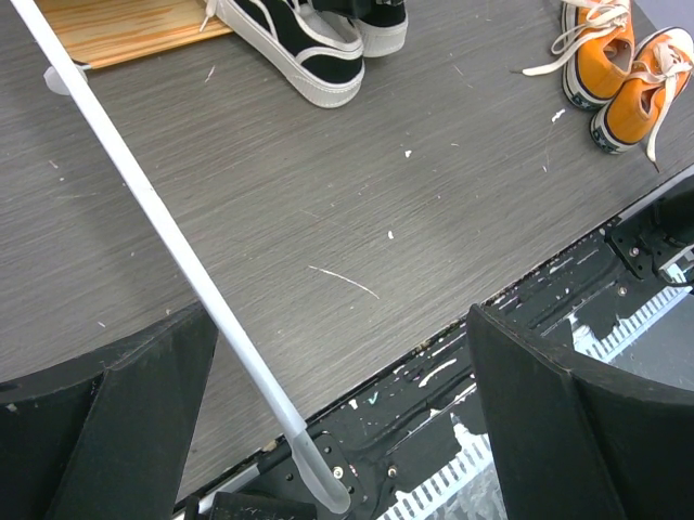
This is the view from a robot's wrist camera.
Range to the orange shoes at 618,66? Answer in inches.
21.9
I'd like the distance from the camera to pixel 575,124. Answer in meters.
0.571
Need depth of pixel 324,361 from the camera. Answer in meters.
0.411
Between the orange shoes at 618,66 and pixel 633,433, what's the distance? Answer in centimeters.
65.1
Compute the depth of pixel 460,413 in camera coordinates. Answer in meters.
0.423
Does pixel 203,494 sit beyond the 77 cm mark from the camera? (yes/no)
no
